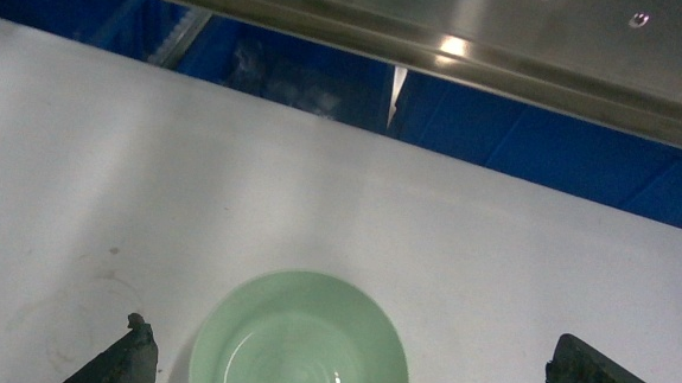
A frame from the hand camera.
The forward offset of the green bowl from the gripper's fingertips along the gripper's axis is 132 mm.
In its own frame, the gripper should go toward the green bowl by 20 mm to the left and 156 mm down.
